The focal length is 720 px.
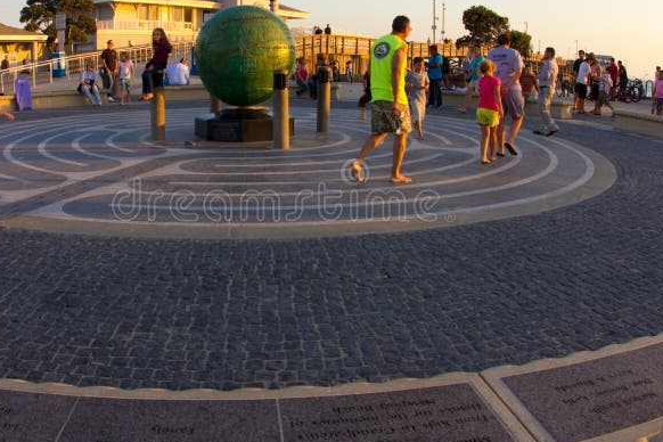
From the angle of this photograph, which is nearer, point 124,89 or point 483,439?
point 483,439

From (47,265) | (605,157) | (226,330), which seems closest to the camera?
(226,330)

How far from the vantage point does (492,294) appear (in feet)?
17.4

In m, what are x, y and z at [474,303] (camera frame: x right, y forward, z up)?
(0.99, 5.12, -0.57)

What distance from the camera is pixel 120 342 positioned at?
4340 millimetres

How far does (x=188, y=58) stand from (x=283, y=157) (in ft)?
91.6

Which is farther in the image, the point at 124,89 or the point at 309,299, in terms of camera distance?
the point at 124,89

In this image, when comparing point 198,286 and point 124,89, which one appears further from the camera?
point 124,89

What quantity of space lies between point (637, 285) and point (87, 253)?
4432 millimetres

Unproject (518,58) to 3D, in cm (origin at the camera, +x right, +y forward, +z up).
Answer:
(292, 1134, 254)

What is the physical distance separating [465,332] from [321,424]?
1.66 meters

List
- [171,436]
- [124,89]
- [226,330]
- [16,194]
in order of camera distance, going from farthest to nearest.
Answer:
[124,89], [16,194], [226,330], [171,436]

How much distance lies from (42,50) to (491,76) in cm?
4620

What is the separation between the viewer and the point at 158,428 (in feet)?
10.3

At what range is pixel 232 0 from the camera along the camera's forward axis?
170 ft

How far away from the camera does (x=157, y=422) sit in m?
3.18

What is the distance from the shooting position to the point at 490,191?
8908 millimetres

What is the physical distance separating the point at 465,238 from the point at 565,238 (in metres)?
0.94

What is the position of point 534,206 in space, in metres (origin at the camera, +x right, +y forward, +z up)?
(2.25, 8.13, 0.16)

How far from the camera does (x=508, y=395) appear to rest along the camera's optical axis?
138 inches

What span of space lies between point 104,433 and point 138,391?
1.33 ft

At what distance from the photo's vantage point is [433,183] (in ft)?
30.7

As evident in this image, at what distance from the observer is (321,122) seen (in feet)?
47.0
